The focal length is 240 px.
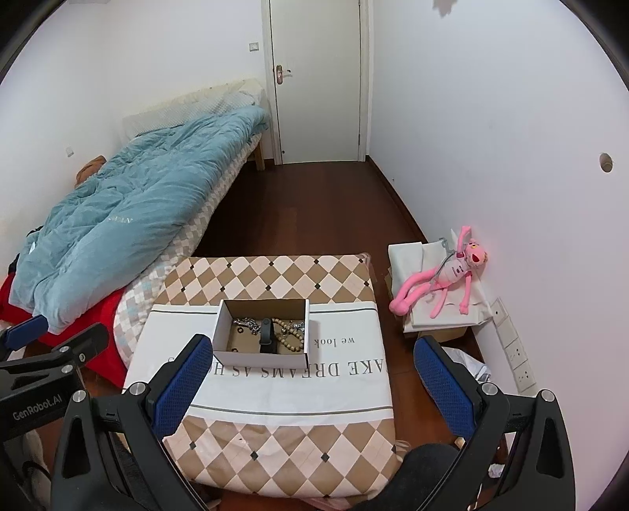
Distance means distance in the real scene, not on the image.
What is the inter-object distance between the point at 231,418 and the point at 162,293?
40.0 cm

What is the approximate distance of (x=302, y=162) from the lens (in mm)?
2326

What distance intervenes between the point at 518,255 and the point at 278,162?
226.4 centimetres

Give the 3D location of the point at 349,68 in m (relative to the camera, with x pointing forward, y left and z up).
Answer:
(1.621, -0.335, 1.786)

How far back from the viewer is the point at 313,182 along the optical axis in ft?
6.516

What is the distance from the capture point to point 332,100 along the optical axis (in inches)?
72.94

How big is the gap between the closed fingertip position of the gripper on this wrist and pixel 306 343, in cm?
29.0

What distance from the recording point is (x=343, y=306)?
0.543 metres

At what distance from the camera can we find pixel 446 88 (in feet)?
2.493

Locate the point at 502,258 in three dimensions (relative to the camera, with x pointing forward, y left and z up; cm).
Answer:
(65.2, -65.8, 3.2)

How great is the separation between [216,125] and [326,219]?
1.114 metres

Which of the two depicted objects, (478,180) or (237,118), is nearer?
(478,180)

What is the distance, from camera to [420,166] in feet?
3.961

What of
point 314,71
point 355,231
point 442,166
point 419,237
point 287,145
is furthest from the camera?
point 287,145

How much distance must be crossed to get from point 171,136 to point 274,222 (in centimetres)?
120.3

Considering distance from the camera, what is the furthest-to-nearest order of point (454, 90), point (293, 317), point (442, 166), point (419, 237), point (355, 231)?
point (355, 231)
point (419, 237)
point (442, 166)
point (454, 90)
point (293, 317)

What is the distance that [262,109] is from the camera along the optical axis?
1.673 m

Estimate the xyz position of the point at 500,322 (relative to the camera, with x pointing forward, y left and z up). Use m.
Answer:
(0.656, -0.671, -0.197)

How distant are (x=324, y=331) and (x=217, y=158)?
0.940 m

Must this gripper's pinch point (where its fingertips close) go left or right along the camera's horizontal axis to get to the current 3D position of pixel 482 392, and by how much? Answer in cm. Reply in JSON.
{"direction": "right", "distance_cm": 5.8}

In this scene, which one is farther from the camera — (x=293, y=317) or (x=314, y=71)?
(x=314, y=71)

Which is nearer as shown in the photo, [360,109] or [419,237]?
[419,237]

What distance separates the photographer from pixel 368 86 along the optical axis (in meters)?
1.748

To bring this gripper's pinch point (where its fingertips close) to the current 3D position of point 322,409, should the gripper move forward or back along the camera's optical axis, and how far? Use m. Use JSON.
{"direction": "forward", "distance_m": 0.250}

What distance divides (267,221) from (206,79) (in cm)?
158.7

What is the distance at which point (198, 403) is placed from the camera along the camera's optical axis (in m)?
0.380

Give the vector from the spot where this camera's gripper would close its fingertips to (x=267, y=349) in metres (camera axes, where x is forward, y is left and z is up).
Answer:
(0.309, 0.086, -0.120)
